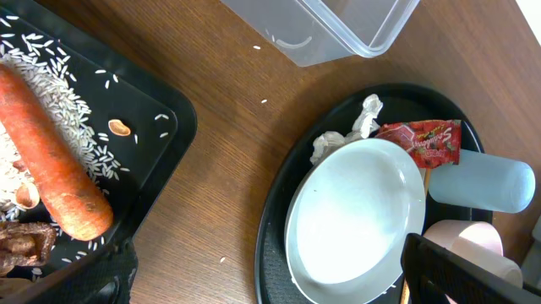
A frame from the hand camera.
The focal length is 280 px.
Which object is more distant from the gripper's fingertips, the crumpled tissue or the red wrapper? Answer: the red wrapper
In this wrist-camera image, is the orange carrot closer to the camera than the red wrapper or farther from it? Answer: closer
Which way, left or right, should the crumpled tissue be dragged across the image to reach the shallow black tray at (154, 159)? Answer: left
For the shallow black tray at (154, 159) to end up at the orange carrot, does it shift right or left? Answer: left
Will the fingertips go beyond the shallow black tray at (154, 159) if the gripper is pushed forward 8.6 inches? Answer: yep
